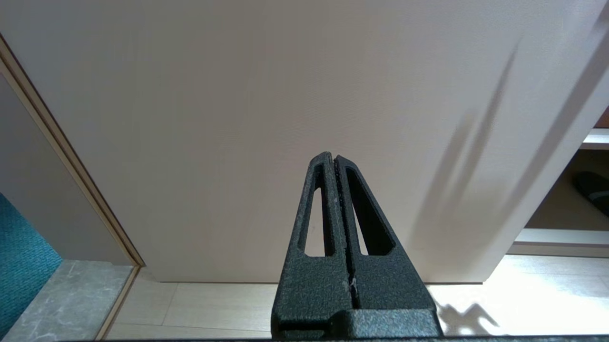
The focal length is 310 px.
How much farther away does pixel (393,153) sit than pixel (220,47)? Round it.
=> About 11 centimeters
How far back from the lens is the door at (238,95)? Round it.
=> About 52 centimeters
How far back from the lens is pixel (558,254)? Round it.
=> About 91 centimeters
At what distance from the camera does pixel (296,99) appear? Round it.
=> About 52 centimeters
Pixel (538,80) and pixel (209,292): which is further from the camera?
=> Pixel (209,292)
How far away from the viewer does pixel (31,215) sit? Round it.
=> About 87 centimeters
